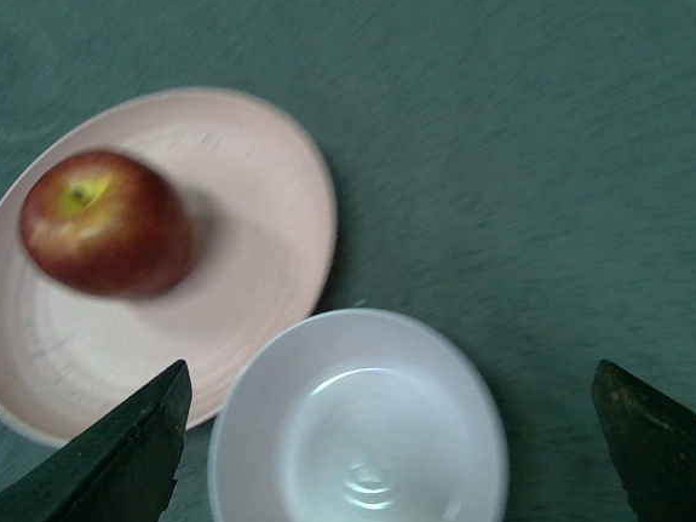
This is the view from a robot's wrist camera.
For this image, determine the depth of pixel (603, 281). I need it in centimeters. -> 25.7 cm
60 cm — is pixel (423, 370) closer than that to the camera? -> yep
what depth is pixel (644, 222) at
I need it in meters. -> 0.267 m
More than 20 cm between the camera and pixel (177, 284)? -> yep
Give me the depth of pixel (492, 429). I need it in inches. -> 8.1 in
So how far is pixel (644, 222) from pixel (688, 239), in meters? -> 0.023 m
